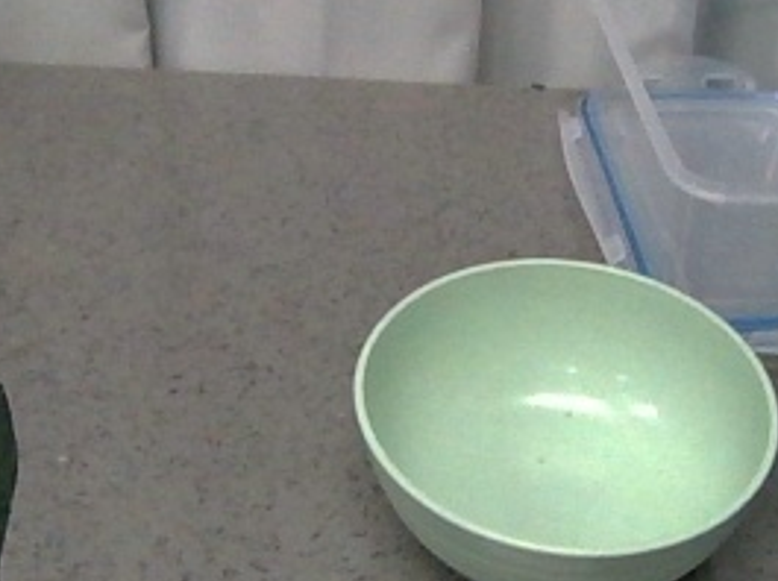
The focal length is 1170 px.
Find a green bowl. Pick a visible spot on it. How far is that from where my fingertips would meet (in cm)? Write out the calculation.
Where the fingertips would meet: at (469, 412), depth: about 10.0 cm
Green bowl: at (568, 421), depth: about 43.1 cm
Ahead = object depth - fingertip depth = 43.1 - 10.0 = 33.1 cm
Right of the fingertips: about 6.2 cm
Down from the fingertips: about 7.8 cm
Straight-line distance = sqrt(ahead^2 + right^2 + down^2) = sqrt(33.1^2 + 6.2^2 + 7.8^2) = 34.6 cm
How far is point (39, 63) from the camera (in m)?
0.715
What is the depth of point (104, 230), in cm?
56.2
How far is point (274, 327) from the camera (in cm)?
49.6
